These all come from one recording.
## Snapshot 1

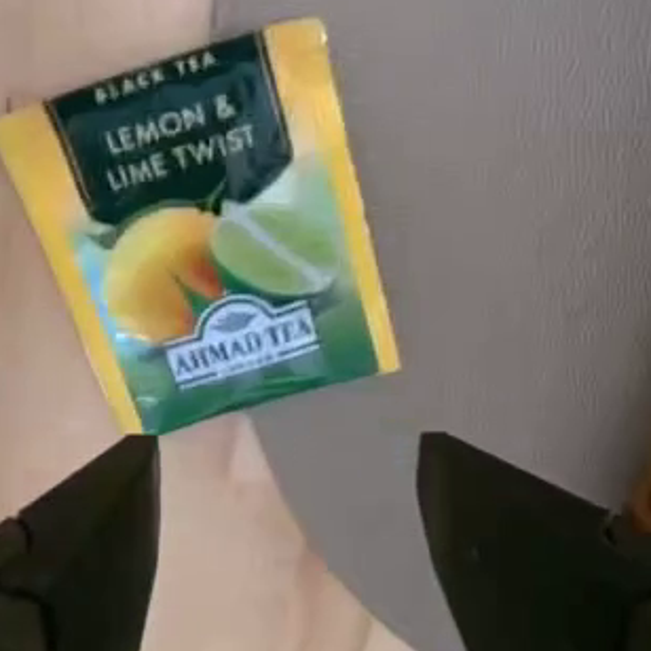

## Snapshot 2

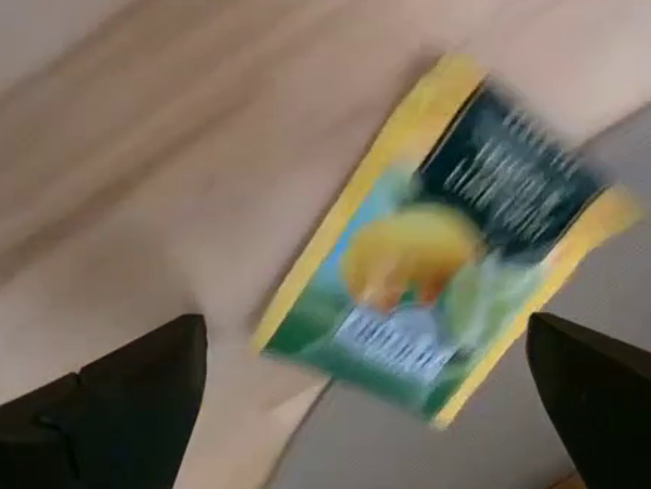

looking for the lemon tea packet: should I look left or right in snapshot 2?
Right
